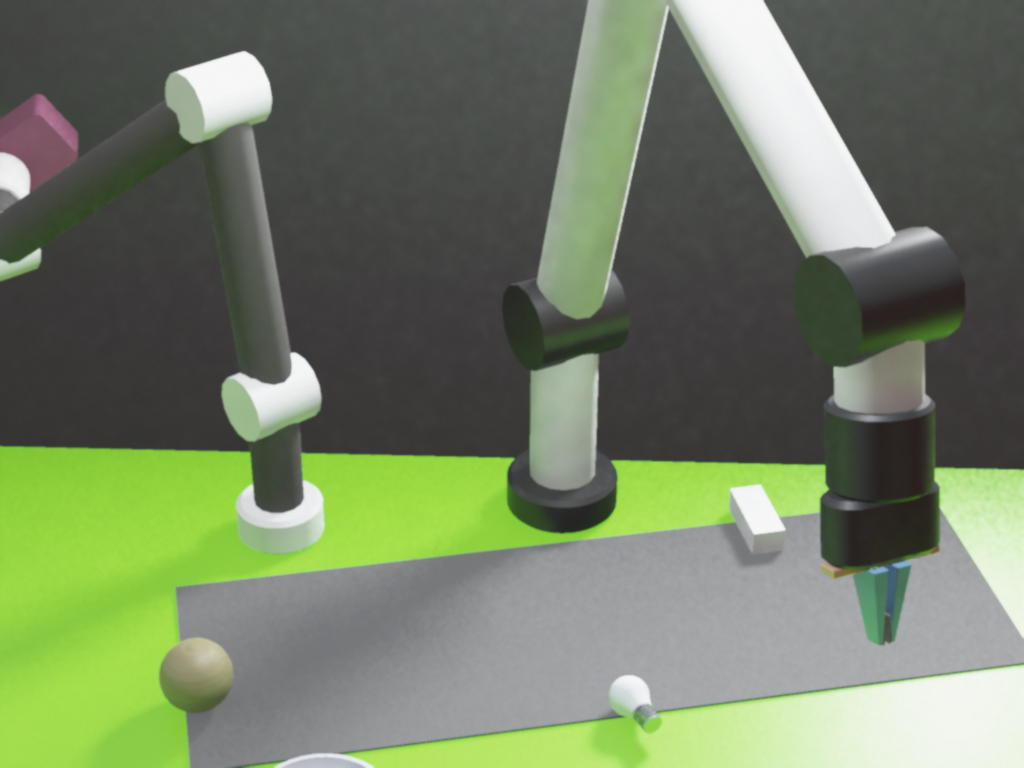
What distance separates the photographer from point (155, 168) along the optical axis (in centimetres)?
157.5

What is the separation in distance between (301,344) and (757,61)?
0.891m

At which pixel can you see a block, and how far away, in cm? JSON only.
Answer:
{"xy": [756, 519], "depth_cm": 169.2}

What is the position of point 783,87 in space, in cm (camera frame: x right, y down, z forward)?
(17.6, -19.3, 128.1)

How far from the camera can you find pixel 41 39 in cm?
189.9

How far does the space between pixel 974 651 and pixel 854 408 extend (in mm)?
400

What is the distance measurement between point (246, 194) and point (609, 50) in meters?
0.319

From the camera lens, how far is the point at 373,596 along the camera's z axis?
163.7 cm

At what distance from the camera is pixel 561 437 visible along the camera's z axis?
168.0 cm

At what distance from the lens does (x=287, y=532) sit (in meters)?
1.673

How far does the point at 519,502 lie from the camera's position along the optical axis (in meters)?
1.713

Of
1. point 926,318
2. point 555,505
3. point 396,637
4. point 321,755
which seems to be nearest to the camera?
point 926,318

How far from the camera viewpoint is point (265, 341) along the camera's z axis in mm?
1598

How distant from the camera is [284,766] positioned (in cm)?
142.8

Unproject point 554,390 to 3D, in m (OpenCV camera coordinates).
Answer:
(0.036, 0.005, 1.656)

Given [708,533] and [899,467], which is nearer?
[899,467]

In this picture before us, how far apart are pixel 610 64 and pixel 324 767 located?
0.552 m

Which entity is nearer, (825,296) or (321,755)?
(825,296)
